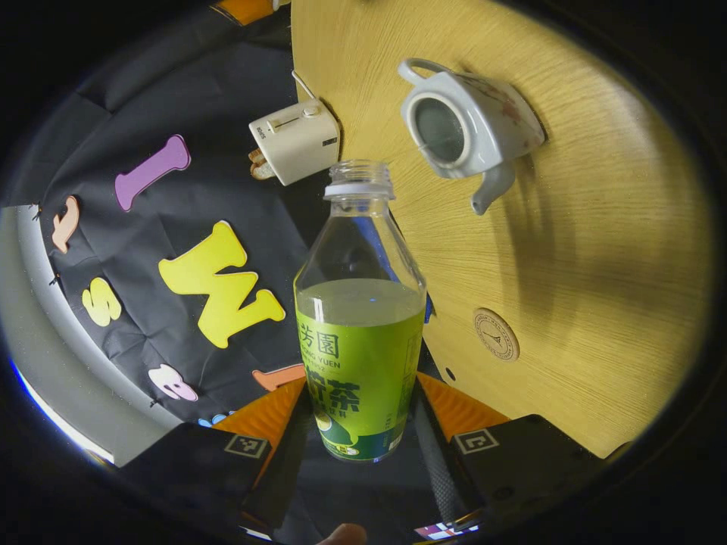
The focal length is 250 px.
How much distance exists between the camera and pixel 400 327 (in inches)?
3.61

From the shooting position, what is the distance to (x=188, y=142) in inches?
19.41

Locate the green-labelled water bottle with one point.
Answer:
[360,319]

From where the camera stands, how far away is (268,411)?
9.0 cm

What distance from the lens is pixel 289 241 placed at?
0.614 metres

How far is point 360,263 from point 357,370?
5.0cm

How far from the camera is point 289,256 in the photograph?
0.620m

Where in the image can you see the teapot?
(467, 125)

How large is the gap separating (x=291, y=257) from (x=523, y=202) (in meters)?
0.569

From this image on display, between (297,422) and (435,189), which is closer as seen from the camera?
(297,422)

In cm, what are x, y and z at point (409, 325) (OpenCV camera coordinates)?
(1.9, 2.4, 9.5)

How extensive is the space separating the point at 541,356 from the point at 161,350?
3.450 feet

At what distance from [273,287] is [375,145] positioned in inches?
19.11

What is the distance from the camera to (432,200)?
272 millimetres

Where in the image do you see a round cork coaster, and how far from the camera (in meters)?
(496,334), 0.277 meters

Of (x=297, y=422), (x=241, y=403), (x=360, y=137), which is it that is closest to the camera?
(x=297, y=422)

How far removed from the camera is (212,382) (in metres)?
0.674

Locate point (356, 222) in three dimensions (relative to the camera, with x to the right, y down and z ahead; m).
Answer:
(-0.003, -0.024, 0.098)

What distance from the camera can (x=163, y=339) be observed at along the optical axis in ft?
2.000

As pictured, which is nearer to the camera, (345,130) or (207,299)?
(345,130)
